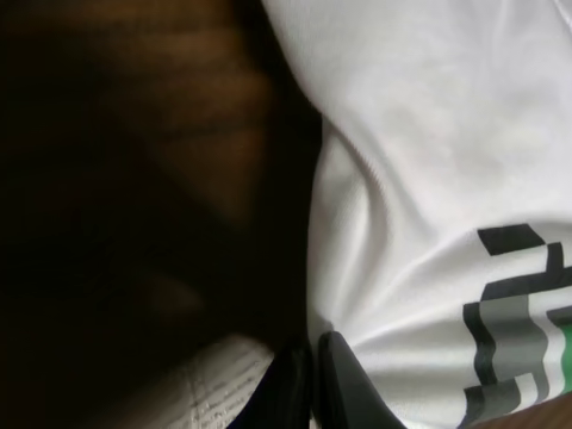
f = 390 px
Could you figure out which of the spot at pixel (x=547, y=341) and the spot at pixel (x=112, y=69) is farther away? spot at pixel (x=547, y=341)
The spot at pixel (x=397, y=358) is how far from the spot at pixel (x=161, y=406)? [centimetres] Number only. 7.4
For the log: distance between the spot at pixel (x=367, y=300) and the spot at pixel (x=112, y=69)? [centimetres] Number only. 9.5
How far away does the spot at pixel (x=397, y=358) sit from the point where this was shot? [centimetres] Number only. 12.7
Not the pixel distance, the real one: how far is the spot at pixel (x=474, y=339) from the spot at pixel (x=381, y=370)? [centimetres] Number only. 4.4
what depth is the spot at pixel (x=367, y=300) at
[centimetres] Number only. 12.1
If you measured from the camera, would the spot at pixel (x=161, y=406) or the spot at pixel (x=474, y=339) be closer? spot at pixel (x=161, y=406)
How far away does the spot at pixel (x=381, y=370) sit from the point where this was shot? [centimetres] Number only. 12.4
